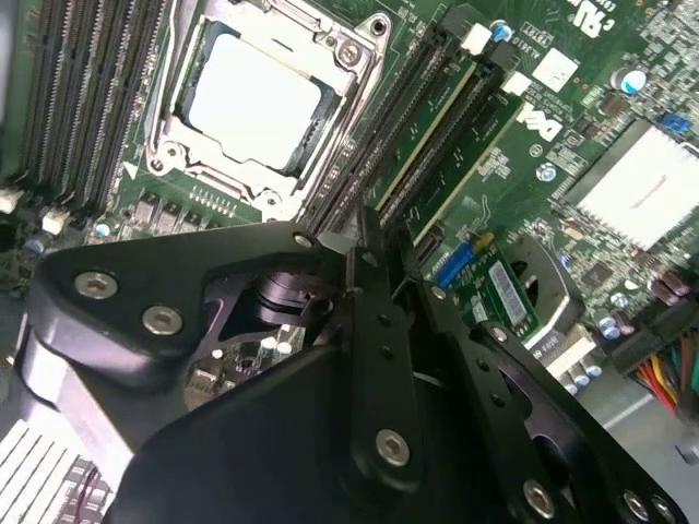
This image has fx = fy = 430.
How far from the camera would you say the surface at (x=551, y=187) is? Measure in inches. 7.5 in from the camera.
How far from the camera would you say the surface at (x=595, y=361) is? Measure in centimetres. The camera is 24.4 cm from the surface at (x=595, y=361).
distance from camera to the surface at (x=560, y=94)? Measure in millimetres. Approximately 169 mm.
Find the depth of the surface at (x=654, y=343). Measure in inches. Looks like 8.4 in.
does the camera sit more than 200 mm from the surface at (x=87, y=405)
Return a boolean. False
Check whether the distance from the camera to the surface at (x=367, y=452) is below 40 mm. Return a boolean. False
